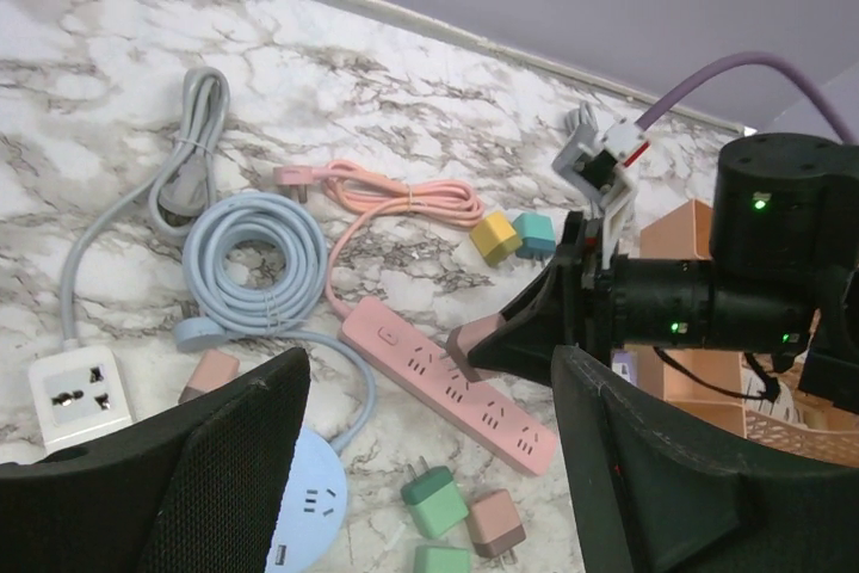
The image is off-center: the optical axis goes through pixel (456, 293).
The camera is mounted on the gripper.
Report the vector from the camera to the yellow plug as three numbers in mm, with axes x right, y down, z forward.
(40, -59, 531)
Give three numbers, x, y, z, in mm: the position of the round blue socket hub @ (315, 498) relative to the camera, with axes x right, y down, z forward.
(-104, 153, 383)
